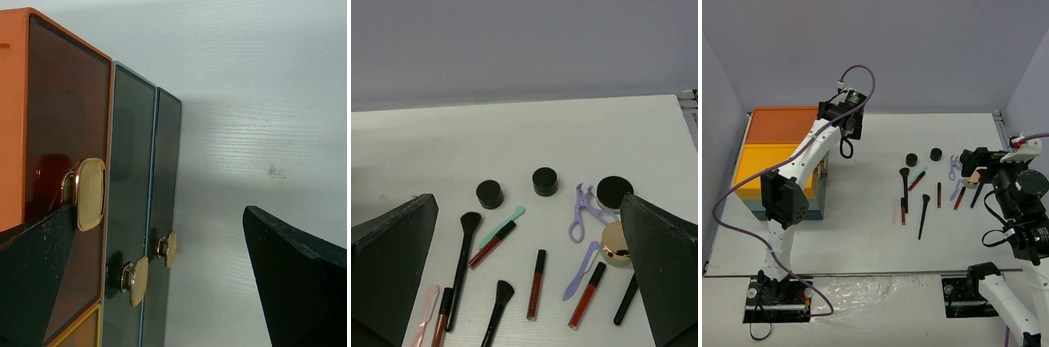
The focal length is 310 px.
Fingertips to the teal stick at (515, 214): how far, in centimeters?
roughly 40.8 cm
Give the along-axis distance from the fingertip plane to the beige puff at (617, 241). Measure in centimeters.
roughly 12.3 cm
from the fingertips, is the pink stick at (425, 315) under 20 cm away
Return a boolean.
false
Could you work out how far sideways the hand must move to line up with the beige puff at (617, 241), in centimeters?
13.3 cm right
